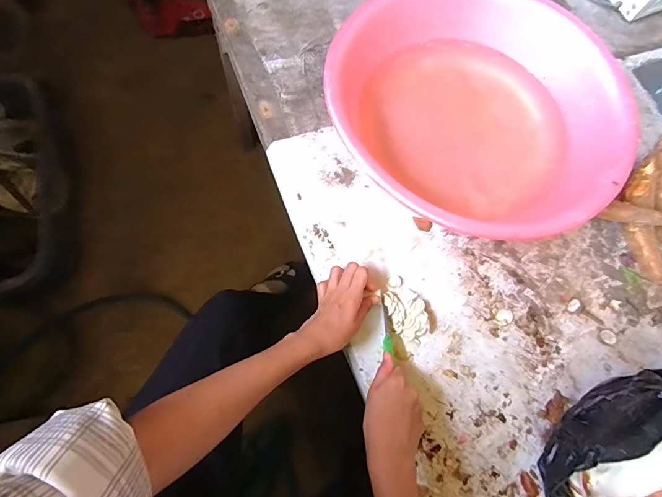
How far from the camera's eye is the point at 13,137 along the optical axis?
95.6cm

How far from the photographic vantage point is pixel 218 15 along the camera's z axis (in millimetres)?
661

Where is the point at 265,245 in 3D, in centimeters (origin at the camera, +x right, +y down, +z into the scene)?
(-19.9, -1.1, 113.1)

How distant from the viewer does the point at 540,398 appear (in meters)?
0.491

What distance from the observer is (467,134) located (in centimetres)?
61.2

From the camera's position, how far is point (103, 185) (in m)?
1.193

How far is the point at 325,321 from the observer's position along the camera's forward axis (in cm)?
44.9

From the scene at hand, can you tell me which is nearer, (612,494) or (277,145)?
(612,494)

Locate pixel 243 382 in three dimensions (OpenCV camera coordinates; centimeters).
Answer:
(-8.5, 13.0, 36.3)

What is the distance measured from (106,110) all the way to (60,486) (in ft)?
4.360

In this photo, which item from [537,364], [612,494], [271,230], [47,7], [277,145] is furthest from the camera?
[47,7]

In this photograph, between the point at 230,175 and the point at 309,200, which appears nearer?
the point at 309,200

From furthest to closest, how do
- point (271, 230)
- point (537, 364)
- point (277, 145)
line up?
point (271, 230), point (277, 145), point (537, 364)

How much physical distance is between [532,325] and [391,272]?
209mm

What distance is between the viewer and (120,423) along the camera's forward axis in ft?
0.923

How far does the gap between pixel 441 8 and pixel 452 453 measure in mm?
644

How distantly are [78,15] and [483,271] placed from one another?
170.2 centimetres

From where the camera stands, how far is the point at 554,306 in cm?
53.2

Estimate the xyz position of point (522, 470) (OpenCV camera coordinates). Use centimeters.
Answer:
(23.2, 26.9, 46.0)

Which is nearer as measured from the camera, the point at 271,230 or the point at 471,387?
the point at 471,387

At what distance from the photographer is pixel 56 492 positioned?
0.763ft

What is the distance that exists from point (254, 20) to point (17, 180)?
790 millimetres

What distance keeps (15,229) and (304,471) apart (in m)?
1.027
